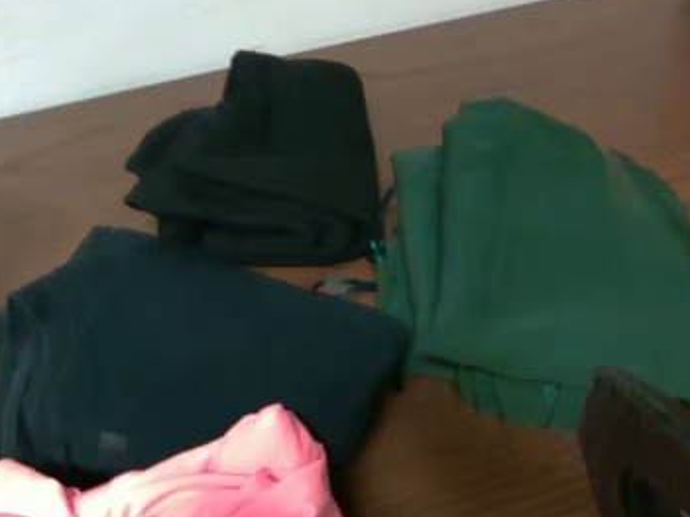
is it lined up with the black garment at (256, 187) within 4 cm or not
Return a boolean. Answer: False
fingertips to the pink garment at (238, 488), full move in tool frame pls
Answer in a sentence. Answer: The fingertips will meet the pink garment at (238, 488) after a gripper-frame move of 0.9 cm left, 10.5 cm down and 7.5 cm forward.
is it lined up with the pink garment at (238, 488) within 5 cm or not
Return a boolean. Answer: False
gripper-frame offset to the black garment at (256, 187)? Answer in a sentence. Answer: In the gripper's frame, the offset from the fingertips to the black garment at (256, 187) is 0.6 cm left, 7.4 cm down and 23.8 cm forward.
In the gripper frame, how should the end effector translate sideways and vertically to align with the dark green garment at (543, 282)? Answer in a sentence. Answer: Move the gripper 11.4 cm right and 7.5 cm down.
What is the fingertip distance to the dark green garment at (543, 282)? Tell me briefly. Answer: roughly 20.4 cm
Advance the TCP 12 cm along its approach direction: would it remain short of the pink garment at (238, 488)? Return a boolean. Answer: False
